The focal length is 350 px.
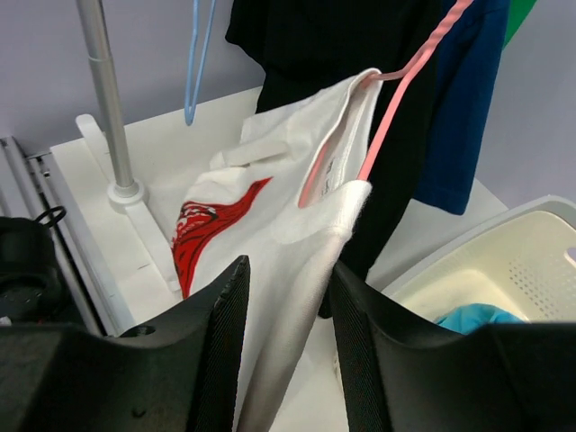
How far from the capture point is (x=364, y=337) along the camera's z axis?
0.241ft

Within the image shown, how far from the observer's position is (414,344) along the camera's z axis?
0.063 meters

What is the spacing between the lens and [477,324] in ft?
1.654

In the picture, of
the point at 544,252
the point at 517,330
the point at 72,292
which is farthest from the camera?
the point at 544,252

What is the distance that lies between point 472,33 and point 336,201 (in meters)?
0.308

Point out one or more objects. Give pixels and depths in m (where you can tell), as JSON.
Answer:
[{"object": "rack pole", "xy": [103, 98], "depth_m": 0.397}, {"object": "t-shirt", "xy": [270, 198]}, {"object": "pink hanger", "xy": [395, 98]}, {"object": "basket", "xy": [505, 261], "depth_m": 0.569}]

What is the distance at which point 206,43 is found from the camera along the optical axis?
62.6cm

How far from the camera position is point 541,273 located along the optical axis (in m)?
0.532

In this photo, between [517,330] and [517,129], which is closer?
[517,330]

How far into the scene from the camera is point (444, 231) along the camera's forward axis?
0.656 meters

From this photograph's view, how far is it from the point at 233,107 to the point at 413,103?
479mm

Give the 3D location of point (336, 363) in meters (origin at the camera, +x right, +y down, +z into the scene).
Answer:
(0.062, 0.197, 0.484)

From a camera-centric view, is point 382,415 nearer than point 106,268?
Yes

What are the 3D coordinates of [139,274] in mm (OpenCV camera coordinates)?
(-219, 78, 504)

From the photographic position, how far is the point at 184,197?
0.589 meters

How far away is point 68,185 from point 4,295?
0.853ft

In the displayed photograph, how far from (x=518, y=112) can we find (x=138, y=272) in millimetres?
698

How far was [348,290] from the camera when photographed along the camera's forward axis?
10.5 centimetres
